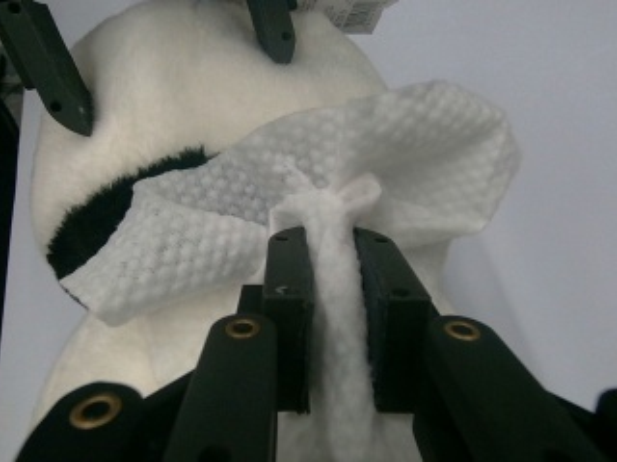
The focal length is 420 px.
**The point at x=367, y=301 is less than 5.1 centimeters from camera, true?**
Nope

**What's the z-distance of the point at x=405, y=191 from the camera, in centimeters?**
Roughly 12.1 centimeters from the viewpoint.

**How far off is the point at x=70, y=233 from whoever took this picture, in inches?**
I'd say 5.0 inches.

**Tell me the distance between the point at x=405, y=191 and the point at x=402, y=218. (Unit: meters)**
Roughly 0.008 meters.

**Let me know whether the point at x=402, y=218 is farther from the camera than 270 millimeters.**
Nope

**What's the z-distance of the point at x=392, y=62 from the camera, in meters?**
I'd estimate 0.292 meters.

